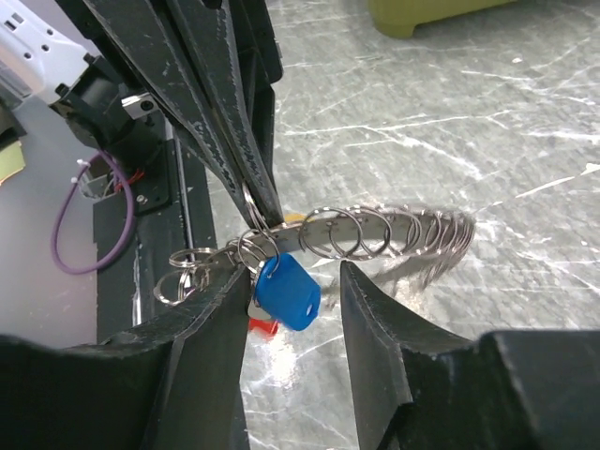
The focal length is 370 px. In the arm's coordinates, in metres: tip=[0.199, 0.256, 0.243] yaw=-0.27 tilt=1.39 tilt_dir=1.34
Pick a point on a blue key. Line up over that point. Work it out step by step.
Blue key: pixel (286, 292)
Going straight down, the gripper lands at: (293, 268)
Error right in the image ~ -0.001 m
Error up in the image ~ -0.012 m
Image right, in the arm's axes = (cos(yaw), sin(yaw)) = (cos(-0.27), sin(-0.27)) = (0.964, -0.267)
Image up, in the arm's axes = (-sin(yaw), cos(yaw)) = (0.267, 0.964)
Move = error right * image right + error up * image up = -0.001 * (0.964, -0.267) + (-0.012) * (0.267, 0.964) = (-0.004, -0.011) m
New position = tip + move = (0.199, 0.256) + (-0.004, -0.011) = (0.195, 0.245) m
Distance to move = sqrt((-0.004)**2 + (-0.011)**2) = 0.012 m
Lined up already (within 0.02 m)? 0.012 < 0.02, so yes
